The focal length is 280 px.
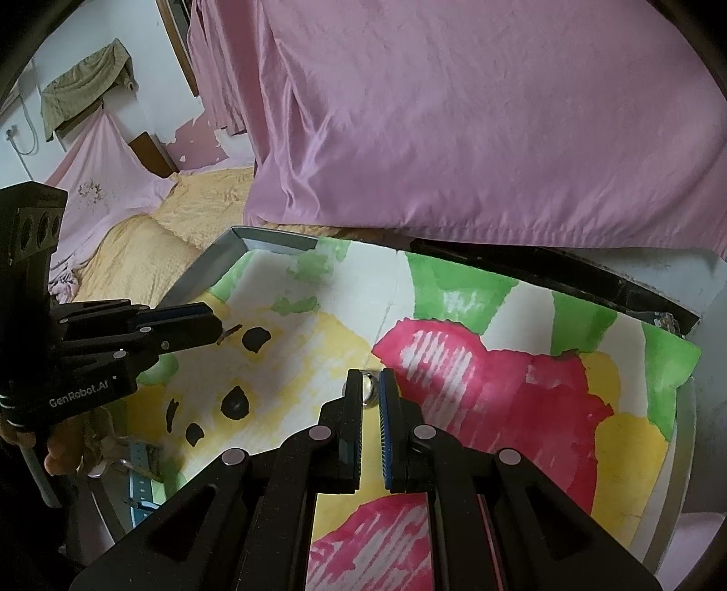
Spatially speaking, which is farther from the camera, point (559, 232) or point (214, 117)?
point (214, 117)

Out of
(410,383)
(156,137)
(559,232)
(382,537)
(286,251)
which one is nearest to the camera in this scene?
(382,537)

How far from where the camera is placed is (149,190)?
145.6cm

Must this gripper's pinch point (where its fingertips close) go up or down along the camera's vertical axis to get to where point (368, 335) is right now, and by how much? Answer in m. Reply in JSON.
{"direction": "up", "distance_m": 0.020}

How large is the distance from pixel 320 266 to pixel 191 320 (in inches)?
3.46

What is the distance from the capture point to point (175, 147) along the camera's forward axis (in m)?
1.505

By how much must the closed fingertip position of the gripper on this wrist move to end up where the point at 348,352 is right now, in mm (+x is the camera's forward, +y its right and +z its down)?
(25, -11, -11)

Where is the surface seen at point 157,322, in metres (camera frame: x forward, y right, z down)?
(0.120, -0.112, 0.009)

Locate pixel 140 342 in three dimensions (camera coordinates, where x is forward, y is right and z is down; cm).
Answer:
(10.3, -11.0, 1.7)

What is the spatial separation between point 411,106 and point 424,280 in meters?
0.611

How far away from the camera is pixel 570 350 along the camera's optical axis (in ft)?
0.346

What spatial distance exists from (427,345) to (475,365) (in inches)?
1.06

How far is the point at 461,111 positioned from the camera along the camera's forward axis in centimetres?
50.4

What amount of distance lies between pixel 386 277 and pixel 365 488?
0.363 ft

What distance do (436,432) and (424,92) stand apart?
27.24 inches

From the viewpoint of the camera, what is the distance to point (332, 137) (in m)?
0.596

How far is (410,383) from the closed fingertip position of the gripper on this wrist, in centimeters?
2.2

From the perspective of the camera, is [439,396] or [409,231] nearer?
[439,396]

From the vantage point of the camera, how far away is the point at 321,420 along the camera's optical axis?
90mm

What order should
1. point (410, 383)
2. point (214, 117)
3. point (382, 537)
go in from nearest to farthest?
point (382, 537), point (410, 383), point (214, 117)

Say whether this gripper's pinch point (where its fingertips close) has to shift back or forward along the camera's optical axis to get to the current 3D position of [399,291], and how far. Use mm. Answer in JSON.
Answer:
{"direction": "forward", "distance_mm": 20}

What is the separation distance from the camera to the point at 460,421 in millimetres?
119

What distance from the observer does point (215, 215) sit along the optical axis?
1.034m

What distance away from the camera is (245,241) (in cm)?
22.0

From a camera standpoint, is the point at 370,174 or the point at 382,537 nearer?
the point at 382,537

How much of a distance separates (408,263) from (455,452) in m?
0.099

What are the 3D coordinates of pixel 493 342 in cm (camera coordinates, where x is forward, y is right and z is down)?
(12.6, 6.2, 1.7)
